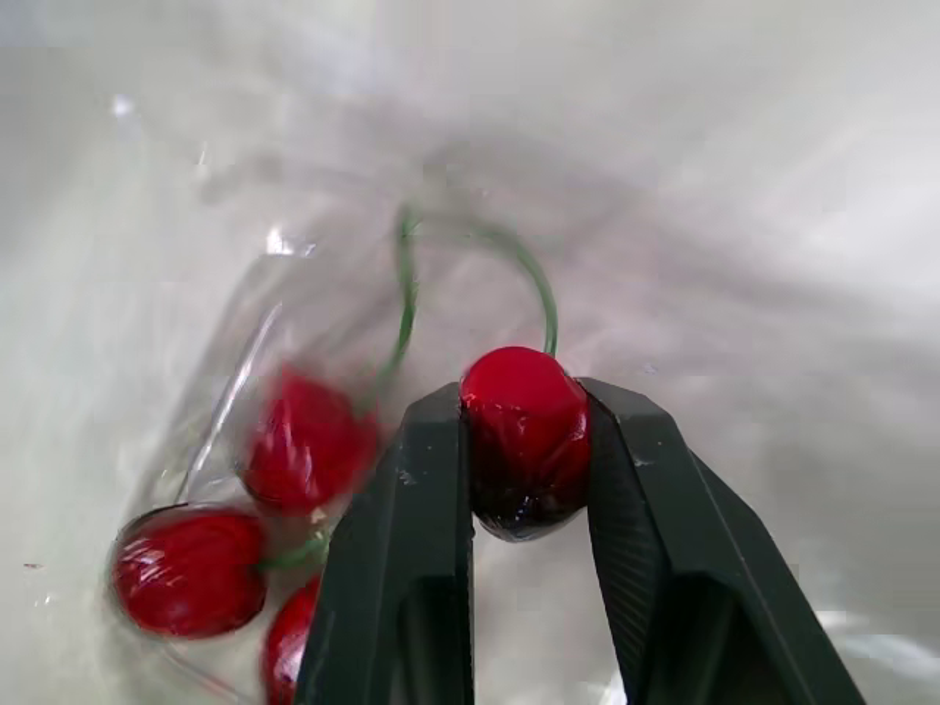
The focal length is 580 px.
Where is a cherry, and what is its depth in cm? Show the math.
Position in the image: (523, 448)
Edge pixels: (519, 347), (539, 535)
Apparent size = sqrt((539 - 519)^2 + (535 - 347)^2) = 189 px
Real size ≈ 2.9 cm
Distance = focal length * real size / apparent size = 580 * 2.9 / 189 = 8.9 cm
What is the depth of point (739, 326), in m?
0.122
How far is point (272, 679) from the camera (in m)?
0.111
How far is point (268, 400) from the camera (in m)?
0.135
